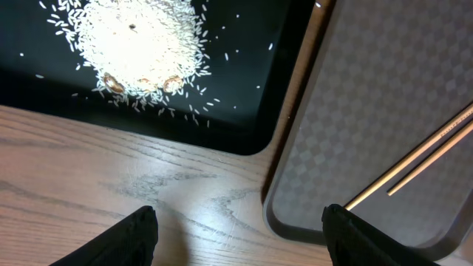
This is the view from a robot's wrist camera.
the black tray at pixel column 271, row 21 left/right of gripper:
Right.
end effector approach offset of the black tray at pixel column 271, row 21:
7.3 inches.
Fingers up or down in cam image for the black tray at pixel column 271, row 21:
Up.
